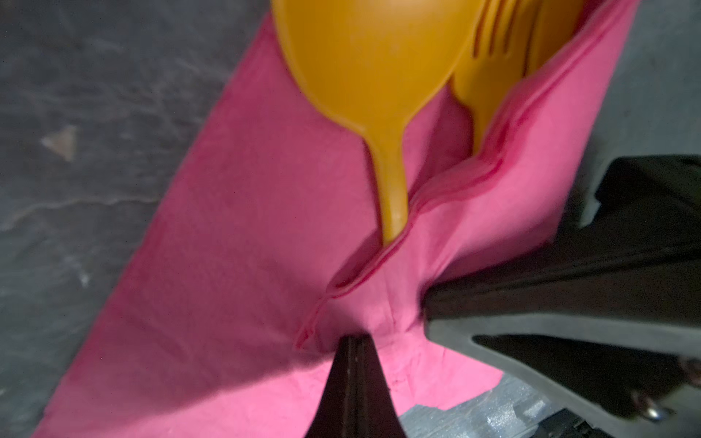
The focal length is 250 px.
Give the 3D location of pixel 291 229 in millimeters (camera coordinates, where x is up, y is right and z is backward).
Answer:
(-5, -17, -65)

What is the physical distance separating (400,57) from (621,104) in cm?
9.9

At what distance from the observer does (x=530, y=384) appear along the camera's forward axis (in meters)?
0.086

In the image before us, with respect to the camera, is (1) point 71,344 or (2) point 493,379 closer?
(1) point 71,344

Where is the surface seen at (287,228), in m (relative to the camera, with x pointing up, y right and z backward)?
(-0.004, -0.018, -0.065)

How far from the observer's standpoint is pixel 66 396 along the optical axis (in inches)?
2.49

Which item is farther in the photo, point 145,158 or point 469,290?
point 469,290

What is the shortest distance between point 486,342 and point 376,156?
0.071 m

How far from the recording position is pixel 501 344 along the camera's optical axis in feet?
0.275

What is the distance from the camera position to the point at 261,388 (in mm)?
83

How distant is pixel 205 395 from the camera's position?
0.253ft

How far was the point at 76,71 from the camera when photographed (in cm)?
4.2

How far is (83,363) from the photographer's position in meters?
0.062

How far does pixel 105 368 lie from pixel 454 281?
104mm

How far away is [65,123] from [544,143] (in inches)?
4.20

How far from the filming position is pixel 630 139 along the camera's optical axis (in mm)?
103

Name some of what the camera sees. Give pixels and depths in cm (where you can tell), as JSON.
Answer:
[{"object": "spoon", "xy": [371, 64], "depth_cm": 5.2}, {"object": "napkin", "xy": [227, 266]}]

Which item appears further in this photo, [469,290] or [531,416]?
[531,416]
